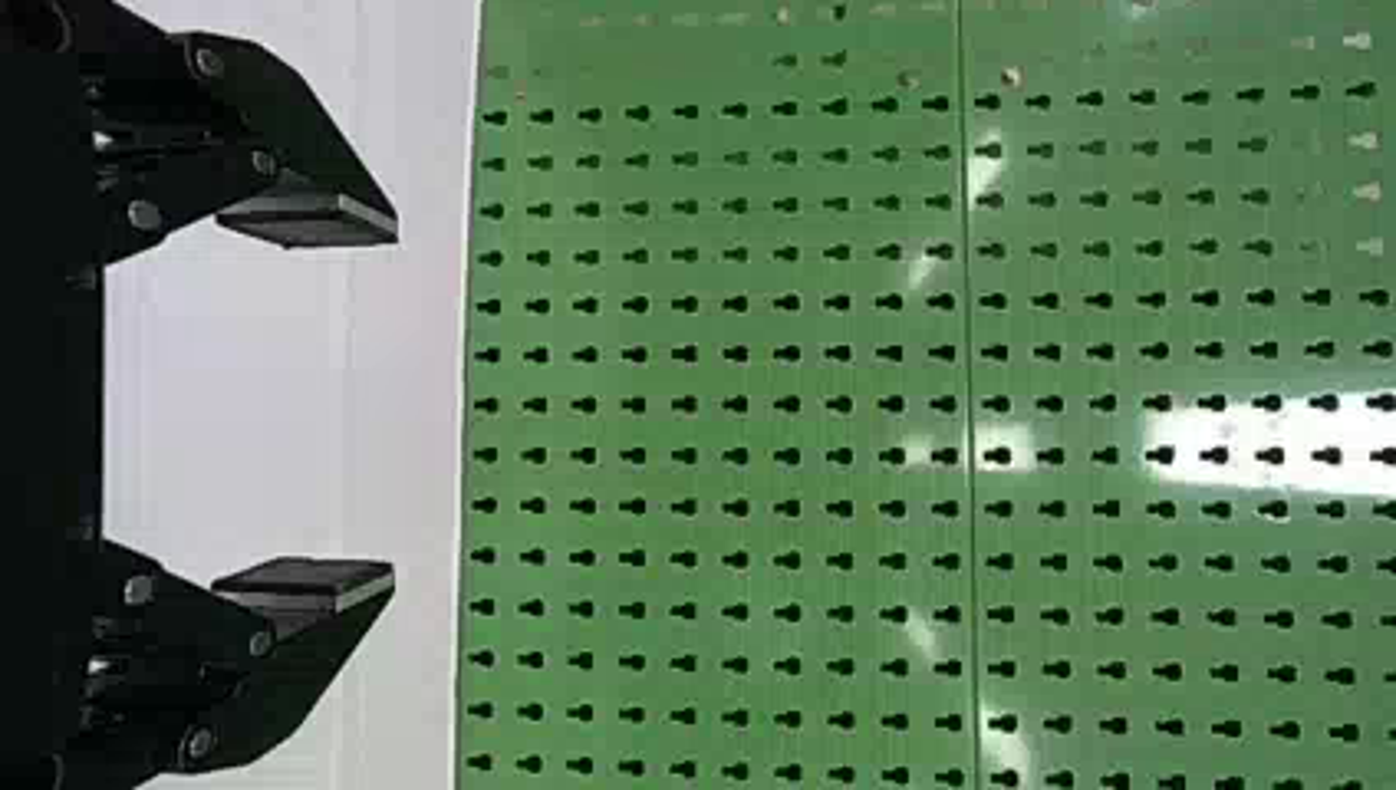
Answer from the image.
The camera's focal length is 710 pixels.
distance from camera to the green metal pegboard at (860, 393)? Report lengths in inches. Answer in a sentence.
The green metal pegboard at (860, 393) sits about 27.2 inches away.
